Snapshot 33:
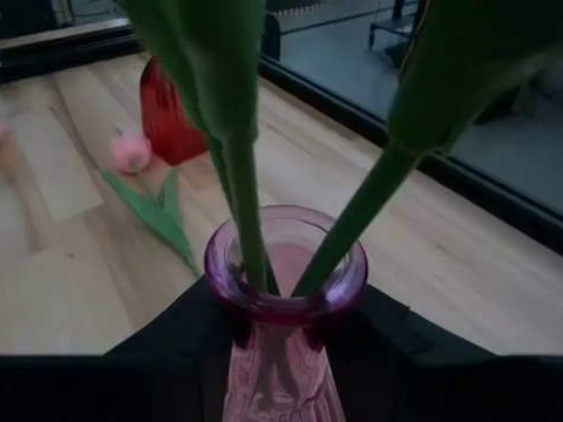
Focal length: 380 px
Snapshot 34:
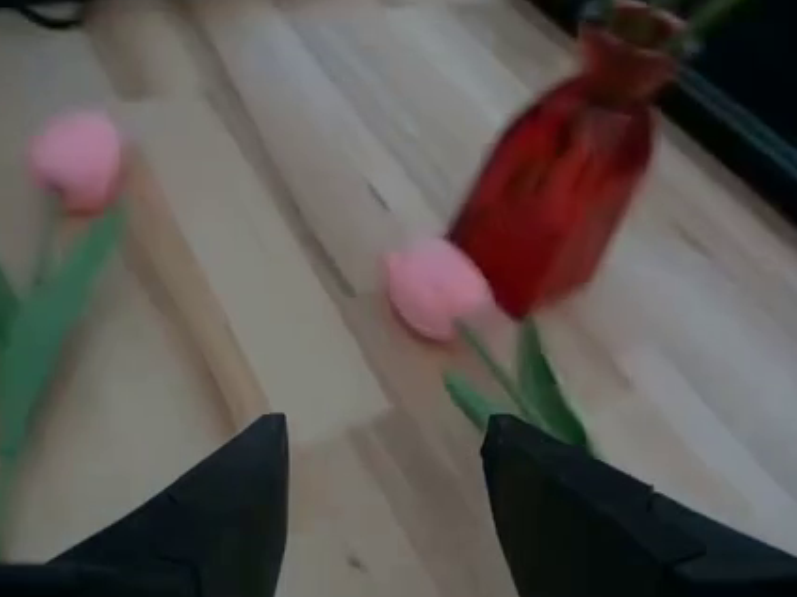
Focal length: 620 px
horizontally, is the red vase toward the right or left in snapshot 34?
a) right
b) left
a
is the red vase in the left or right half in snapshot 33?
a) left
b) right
a
